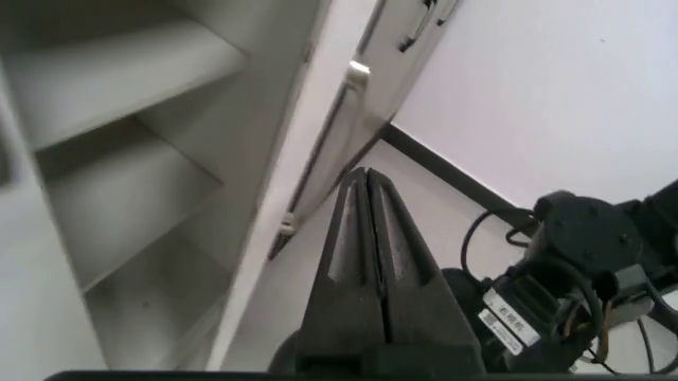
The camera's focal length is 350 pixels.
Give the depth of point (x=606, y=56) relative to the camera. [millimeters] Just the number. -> 981
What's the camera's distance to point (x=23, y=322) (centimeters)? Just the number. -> 21
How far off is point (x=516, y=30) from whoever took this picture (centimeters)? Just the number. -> 114
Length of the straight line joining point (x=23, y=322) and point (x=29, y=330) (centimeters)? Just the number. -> 1
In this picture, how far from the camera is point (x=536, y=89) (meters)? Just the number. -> 1.10
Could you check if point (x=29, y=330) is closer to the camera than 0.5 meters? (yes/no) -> yes
